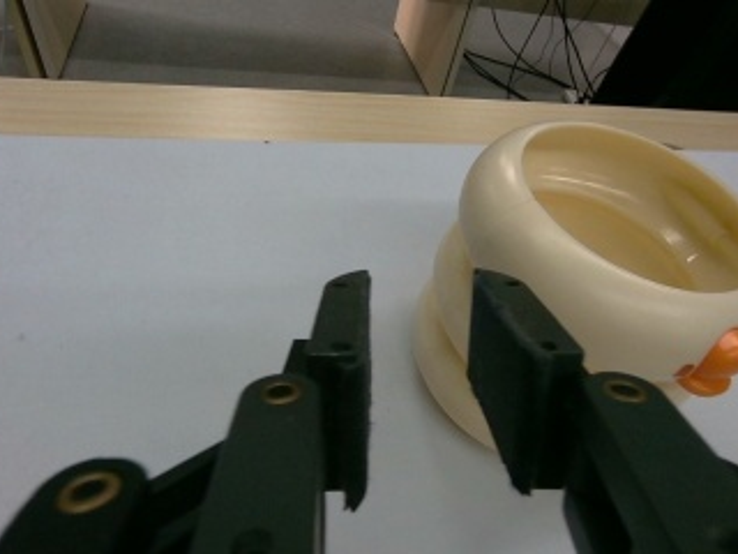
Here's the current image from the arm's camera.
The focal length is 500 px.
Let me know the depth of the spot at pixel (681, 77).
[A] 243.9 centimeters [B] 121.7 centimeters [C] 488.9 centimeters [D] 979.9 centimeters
B
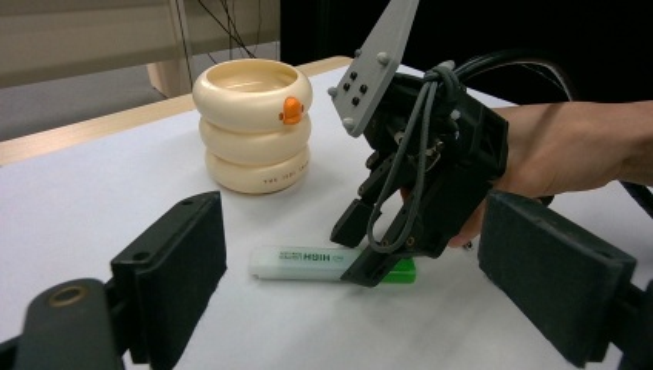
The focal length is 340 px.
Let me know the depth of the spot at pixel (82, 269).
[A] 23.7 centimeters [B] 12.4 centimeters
A
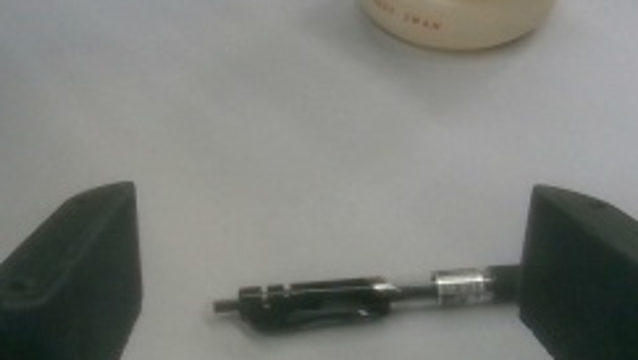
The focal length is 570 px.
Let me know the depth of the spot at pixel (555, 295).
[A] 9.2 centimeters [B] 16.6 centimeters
A
